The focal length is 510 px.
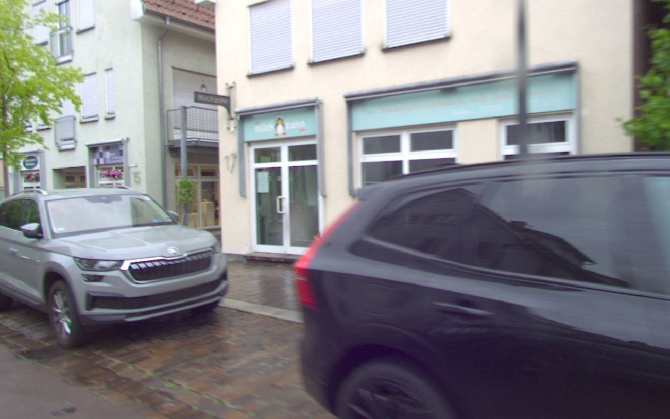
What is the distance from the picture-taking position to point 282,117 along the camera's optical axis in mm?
10146

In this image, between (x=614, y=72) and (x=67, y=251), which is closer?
(x=67, y=251)

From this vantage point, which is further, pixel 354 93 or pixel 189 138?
pixel 189 138

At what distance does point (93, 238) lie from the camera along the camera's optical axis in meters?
5.56

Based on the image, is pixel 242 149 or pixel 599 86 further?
pixel 242 149

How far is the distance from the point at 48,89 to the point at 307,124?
17.5 feet

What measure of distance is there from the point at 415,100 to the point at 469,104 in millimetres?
954

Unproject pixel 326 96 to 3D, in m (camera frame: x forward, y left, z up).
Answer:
(9.58, 0.16, 2.06)

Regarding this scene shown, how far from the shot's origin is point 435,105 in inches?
327

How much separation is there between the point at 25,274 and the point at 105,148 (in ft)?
34.1

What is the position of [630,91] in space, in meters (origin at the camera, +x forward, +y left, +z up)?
(6.76, -3.94, 1.53)

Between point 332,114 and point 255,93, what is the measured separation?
6.79ft

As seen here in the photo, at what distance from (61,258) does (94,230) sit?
2.56 feet

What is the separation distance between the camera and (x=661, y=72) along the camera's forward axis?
5661 millimetres

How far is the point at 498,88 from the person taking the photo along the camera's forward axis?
7.72m

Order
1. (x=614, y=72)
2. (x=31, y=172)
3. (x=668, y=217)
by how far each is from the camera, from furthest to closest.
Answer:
(x=31, y=172) → (x=614, y=72) → (x=668, y=217)

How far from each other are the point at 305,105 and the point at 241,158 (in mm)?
2055

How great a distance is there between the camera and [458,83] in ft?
26.0

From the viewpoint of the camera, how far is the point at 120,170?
15680 mm

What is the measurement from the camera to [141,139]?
14510 millimetres

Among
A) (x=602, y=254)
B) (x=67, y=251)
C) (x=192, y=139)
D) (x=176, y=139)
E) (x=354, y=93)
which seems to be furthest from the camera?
(x=176, y=139)

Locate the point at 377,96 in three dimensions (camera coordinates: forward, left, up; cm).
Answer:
(882, -74, 189)

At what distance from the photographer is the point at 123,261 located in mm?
5123
